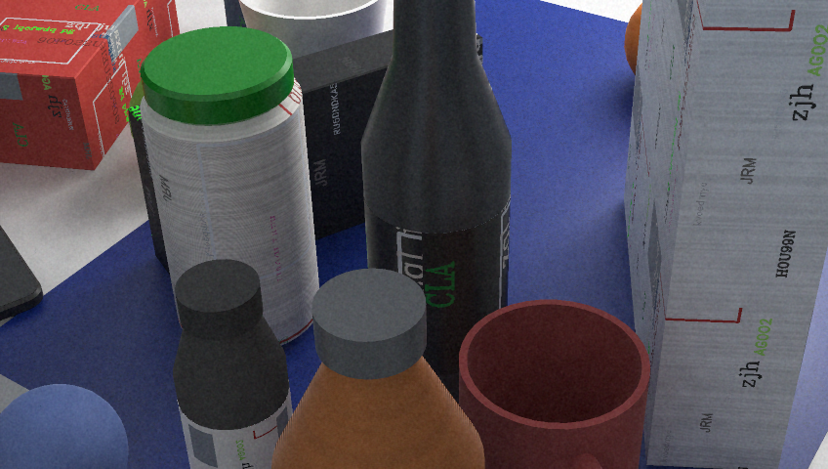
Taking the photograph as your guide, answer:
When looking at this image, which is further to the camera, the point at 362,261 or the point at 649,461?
the point at 362,261

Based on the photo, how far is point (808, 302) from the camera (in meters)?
0.467

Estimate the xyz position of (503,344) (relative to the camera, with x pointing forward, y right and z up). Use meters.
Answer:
(0.476, 0.035, -0.043)

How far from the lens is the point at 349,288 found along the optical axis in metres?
0.325

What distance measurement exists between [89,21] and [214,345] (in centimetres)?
37.9

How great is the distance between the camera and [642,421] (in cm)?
44.5

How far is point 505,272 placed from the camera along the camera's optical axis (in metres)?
0.510

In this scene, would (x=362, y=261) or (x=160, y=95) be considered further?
(x=362, y=261)

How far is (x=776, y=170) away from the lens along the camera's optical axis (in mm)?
433

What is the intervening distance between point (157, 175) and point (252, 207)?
4.5 centimetres

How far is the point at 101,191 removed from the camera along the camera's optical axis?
709 mm

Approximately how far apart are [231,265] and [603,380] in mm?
153

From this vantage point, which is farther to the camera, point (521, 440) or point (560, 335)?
point (560, 335)

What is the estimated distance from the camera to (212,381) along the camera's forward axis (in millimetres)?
437

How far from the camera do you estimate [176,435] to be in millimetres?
550

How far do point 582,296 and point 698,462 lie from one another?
0.123 metres

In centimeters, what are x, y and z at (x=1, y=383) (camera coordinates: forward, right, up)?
(52.9, -17.9, -6.5)
